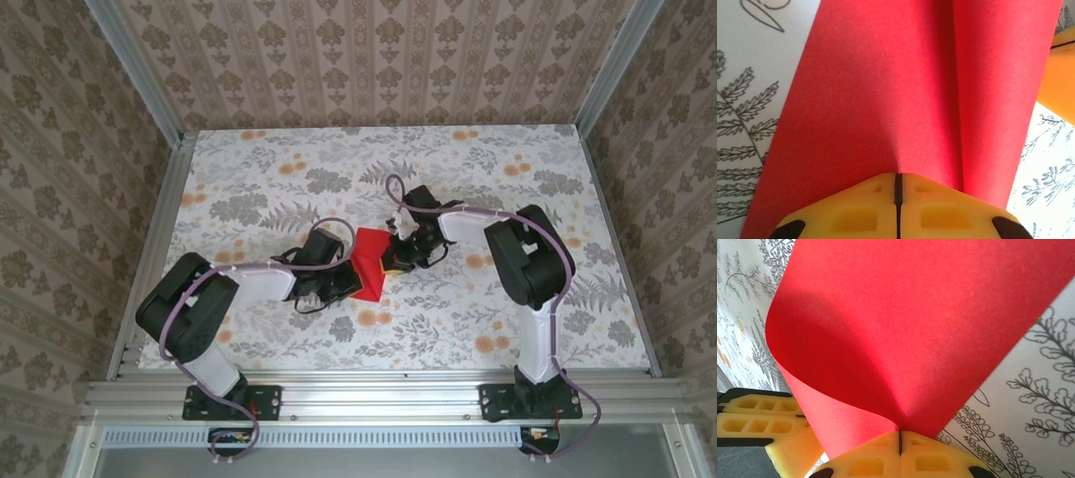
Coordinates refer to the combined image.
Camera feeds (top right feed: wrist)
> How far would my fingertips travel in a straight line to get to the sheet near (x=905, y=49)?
Measured at the fingertips, my distance to the sheet near (x=905, y=49) is 4.5 centimetres.
